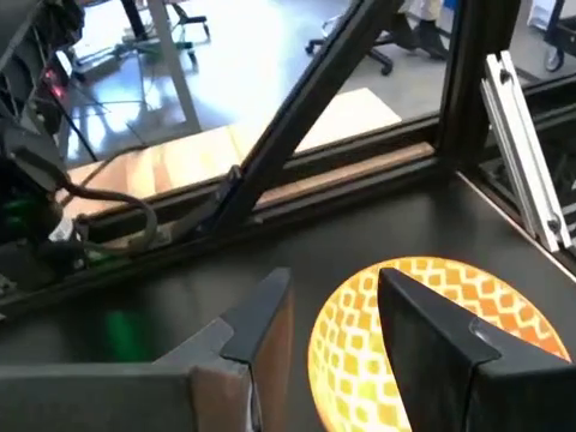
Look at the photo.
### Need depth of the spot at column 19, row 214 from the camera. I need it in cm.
About 24.3 centimetres from the camera.

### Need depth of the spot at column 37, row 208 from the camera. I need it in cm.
About 24.9 centimetres from the camera.

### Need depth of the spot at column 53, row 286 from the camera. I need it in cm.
About 29.1 centimetres from the camera.

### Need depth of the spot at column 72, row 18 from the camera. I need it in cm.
About 30.0 centimetres from the camera.

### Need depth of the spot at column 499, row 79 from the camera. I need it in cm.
About 29.0 centimetres from the camera.

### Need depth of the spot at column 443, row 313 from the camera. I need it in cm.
About 7.5 centimetres from the camera.

